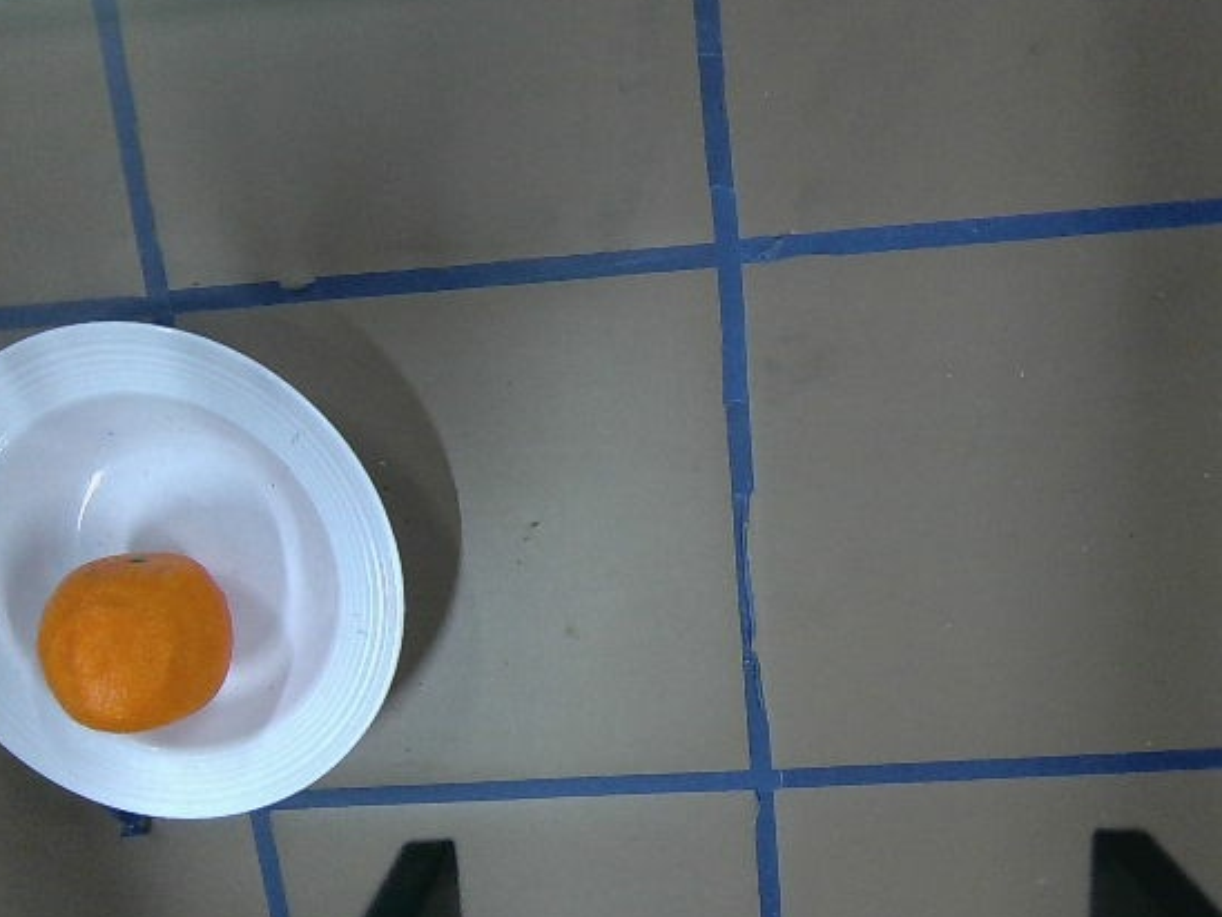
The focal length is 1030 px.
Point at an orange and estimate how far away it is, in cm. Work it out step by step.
Position in the image: (134, 634)
Edge pixels: (134, 554), (134, 730)
Size in pixels = 730 − 554 = 176 px
True size ≈ 7.2 cm
Distance = focal length × true size / size in pixels = 1030 × 7.2 / 176 = 42.1 cm
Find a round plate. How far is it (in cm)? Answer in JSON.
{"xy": [123, 438], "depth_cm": 44.5}
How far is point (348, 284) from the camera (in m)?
0.437
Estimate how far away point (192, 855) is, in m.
0.510
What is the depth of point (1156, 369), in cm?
42.5
